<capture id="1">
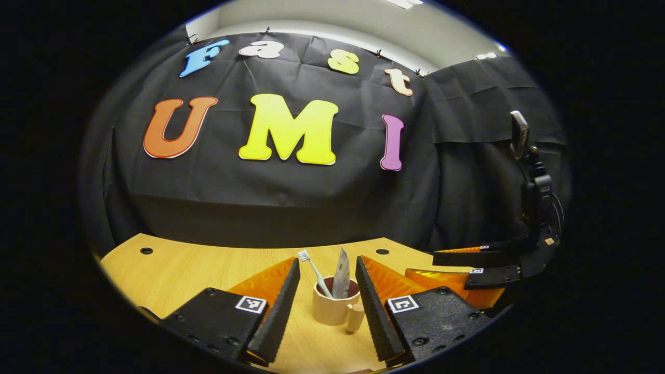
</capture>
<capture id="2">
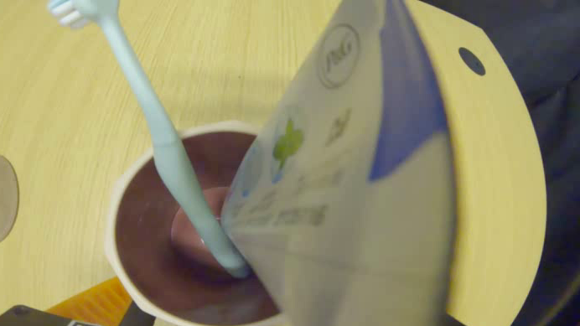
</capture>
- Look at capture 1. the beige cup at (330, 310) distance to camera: 18 cm
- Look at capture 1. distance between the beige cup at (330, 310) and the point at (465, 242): 97 cm
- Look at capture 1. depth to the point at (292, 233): 55 cm
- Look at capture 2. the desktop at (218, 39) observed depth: 22 cm
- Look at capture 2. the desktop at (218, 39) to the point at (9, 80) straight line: 24 cm
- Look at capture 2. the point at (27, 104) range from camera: 15 cm
